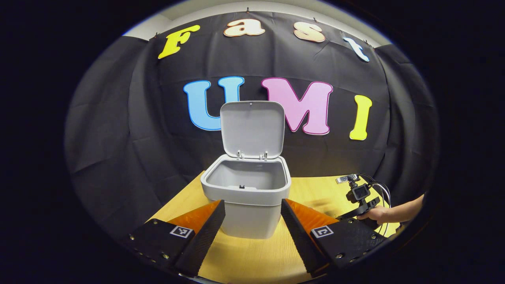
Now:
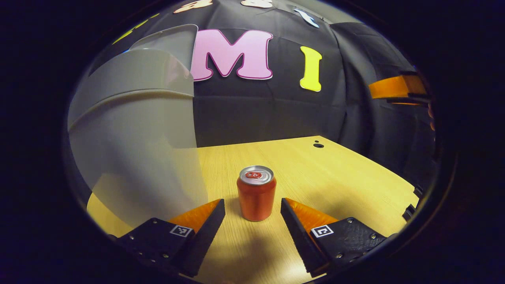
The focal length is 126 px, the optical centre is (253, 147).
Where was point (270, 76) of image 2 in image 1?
[327, 132]
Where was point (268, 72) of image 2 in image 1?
[326, 128]
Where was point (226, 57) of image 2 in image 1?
[295, 114]
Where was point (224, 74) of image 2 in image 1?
[293, 129]
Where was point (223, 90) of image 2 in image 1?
[291, 142]
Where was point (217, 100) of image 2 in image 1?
[287, 148]
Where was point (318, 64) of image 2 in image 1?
[367, 113]
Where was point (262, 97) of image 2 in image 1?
[320, 147]
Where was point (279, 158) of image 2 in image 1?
[322, 195]
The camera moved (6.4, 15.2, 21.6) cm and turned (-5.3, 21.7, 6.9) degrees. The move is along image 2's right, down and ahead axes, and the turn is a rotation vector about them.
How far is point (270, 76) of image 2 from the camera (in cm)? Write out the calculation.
In image 1: (327, 132)
Lens distortion: too large to triangulate
Depth by eye ~ 46.3 cm
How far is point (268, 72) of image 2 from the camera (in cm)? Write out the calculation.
In image 1: (326, 128)
Lens distortion: too large to triangulate
Depth by eye ~ 44.9 cm
